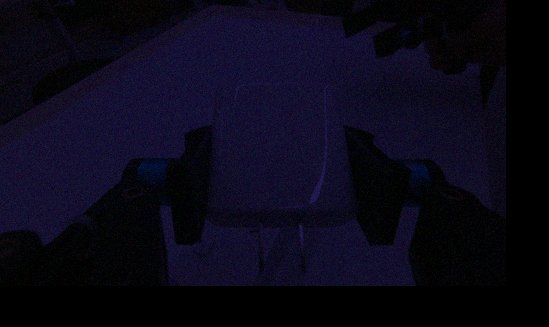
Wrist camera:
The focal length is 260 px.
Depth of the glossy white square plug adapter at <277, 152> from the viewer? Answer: 7.6 cm
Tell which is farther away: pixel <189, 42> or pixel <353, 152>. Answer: pixel <189, 42>
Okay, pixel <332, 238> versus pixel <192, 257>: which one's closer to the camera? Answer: pixel <192, 257>
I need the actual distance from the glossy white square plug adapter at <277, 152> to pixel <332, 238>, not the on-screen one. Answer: 16.4 cm
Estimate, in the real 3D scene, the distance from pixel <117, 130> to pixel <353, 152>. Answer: 32.0 cm
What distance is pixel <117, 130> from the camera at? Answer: 32.6 cm
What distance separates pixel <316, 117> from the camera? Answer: 8.2 cm
